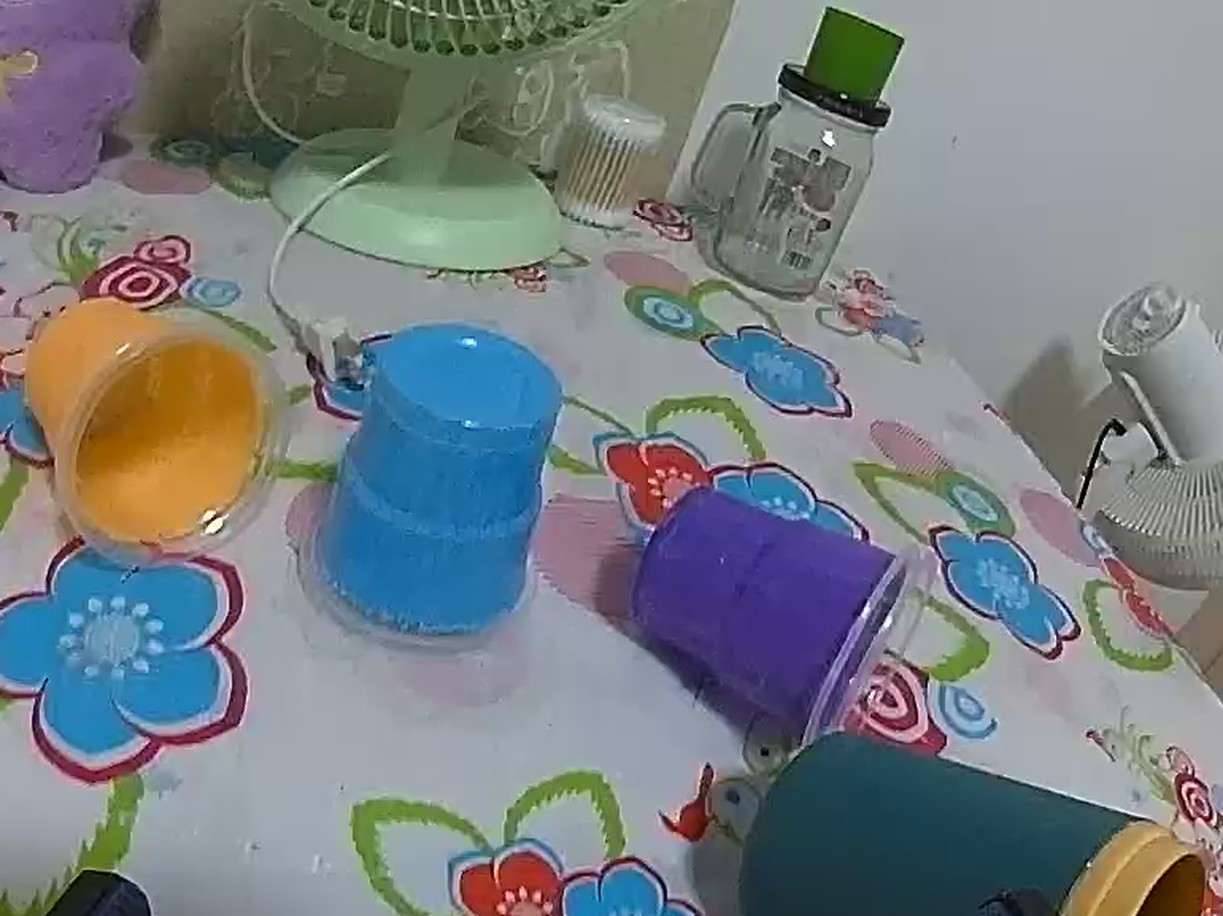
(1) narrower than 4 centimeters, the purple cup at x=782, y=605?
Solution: No.
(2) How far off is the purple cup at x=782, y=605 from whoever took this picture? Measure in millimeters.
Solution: 277 millimeters or so.
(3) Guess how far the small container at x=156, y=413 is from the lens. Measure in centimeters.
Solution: Looks like 32.0 centimeters.
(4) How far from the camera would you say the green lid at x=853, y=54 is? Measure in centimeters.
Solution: Depth: 49.7 centimeters.
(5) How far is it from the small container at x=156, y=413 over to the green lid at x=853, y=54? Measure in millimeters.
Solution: Roughly 447 millimeters.
